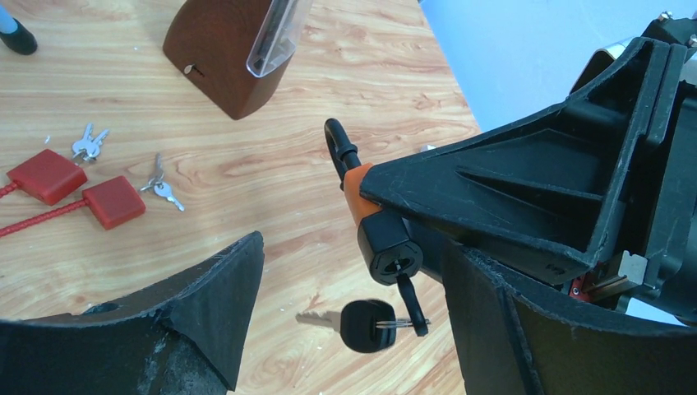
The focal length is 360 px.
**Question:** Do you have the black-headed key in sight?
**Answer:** yes

